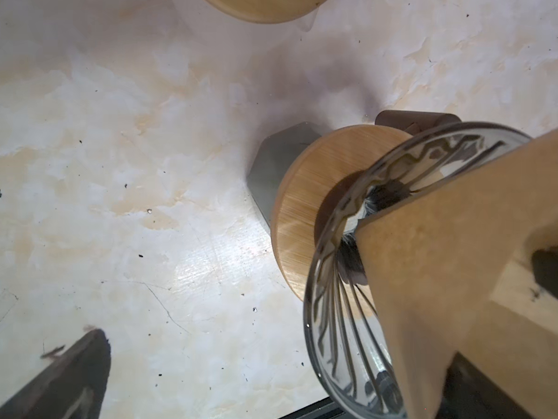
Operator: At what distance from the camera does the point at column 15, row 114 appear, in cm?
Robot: 19.9
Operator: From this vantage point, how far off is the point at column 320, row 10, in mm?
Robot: 232
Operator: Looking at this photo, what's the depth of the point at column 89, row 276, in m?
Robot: 0.245
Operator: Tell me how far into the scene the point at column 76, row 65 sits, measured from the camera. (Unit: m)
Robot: 0.200
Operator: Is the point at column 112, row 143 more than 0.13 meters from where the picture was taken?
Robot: Yes
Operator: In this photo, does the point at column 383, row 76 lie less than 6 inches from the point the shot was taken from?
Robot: No
